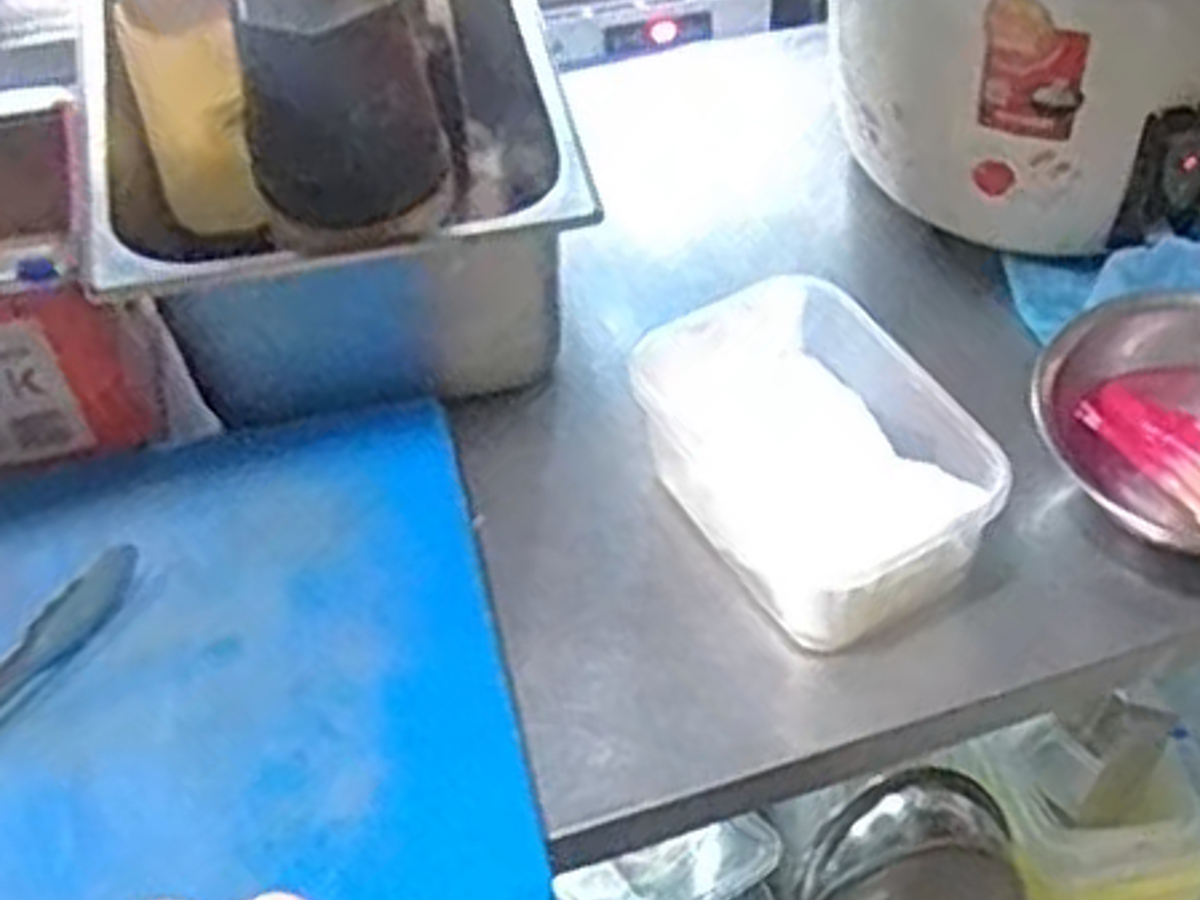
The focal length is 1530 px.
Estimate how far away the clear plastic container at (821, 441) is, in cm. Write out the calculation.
Edge pixels: (698, 308), (941, 600)
Real span ≈ 21.3 cm
Apparent span = √((941 − 698)² + (600 − 308)²) = 380 px
Depth = focal length × real span ÷ apparent span = 1530 × 21.3 ÷ 380 = 85.8 cm
